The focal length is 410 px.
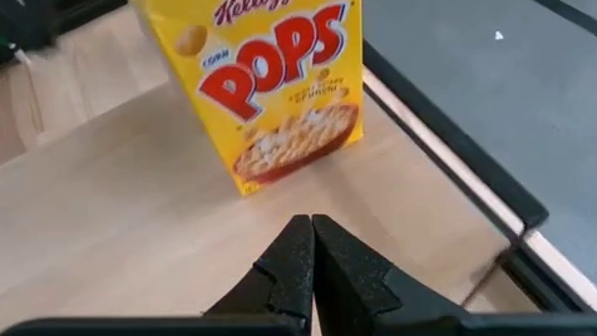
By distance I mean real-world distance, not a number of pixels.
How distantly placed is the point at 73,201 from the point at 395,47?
5.257 ft

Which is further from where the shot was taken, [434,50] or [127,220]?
[434,50]

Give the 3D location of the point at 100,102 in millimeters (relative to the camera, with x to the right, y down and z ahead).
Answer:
(-241, -80, 480)

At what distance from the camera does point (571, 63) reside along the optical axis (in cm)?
149.4

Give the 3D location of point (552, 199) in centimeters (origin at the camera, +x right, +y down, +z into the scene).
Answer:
(73.7, 9.3, 122.7)

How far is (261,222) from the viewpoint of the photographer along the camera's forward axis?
20.4 centimetres

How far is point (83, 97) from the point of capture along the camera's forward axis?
0.490 metres

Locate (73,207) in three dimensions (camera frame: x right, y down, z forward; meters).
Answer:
(-0.128, 0.023, 0.223)

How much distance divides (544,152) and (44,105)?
1366mm

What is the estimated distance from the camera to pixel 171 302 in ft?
0.616

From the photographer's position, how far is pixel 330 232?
0.093 meters

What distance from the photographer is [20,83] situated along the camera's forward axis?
51.8cm

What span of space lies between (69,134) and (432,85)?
144.7 cm

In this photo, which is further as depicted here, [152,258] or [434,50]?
[434,50]

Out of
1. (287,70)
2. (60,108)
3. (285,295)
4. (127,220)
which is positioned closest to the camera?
(285,295)

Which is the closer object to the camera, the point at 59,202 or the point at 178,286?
the point at 178,286

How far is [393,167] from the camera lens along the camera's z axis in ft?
0.698

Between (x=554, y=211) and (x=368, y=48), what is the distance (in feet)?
4.039

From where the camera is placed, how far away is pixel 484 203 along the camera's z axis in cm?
19.3

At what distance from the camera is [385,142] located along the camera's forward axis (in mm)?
221

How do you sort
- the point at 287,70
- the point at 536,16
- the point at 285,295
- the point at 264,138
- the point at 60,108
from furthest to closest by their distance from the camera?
1. the point at 536,16
2. the point at 60,108
3. the point at 264,138
4. the point at 287,70
5. the point at 285,295

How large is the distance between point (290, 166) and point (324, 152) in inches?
0.78

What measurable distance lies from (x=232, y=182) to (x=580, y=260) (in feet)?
4.008
